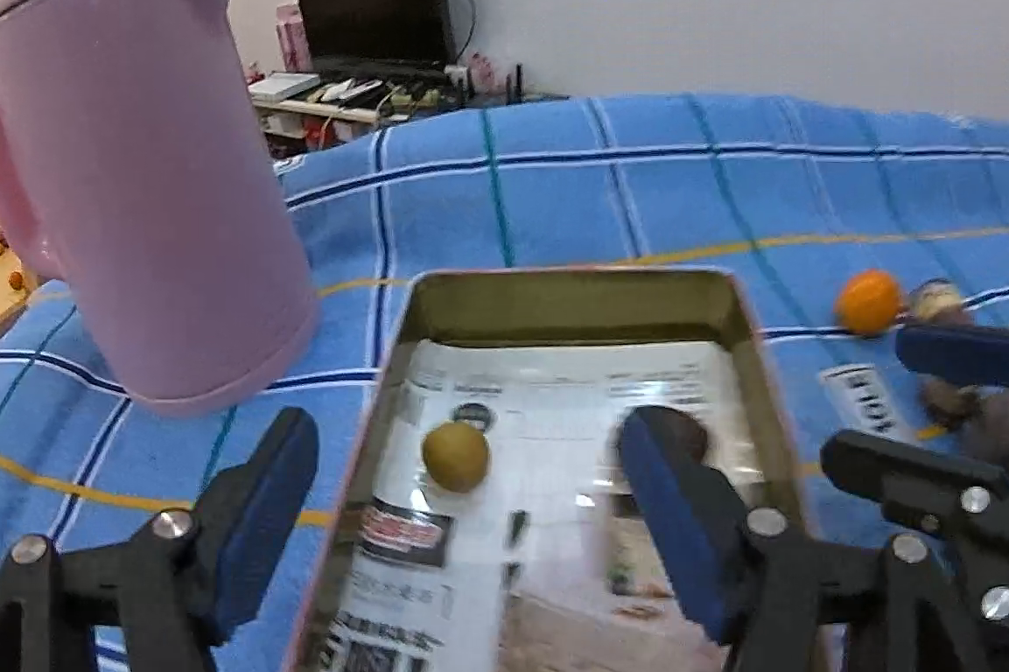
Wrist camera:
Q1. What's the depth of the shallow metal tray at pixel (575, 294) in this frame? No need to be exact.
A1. 24 cm

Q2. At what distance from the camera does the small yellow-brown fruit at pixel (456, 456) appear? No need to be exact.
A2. 19 cm

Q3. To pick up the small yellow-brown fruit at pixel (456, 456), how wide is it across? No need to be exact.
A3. 3 cm

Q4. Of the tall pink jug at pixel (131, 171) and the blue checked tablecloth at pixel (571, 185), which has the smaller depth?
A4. the tall pink jug

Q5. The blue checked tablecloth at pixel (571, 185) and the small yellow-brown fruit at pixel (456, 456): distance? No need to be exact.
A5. 20 cm

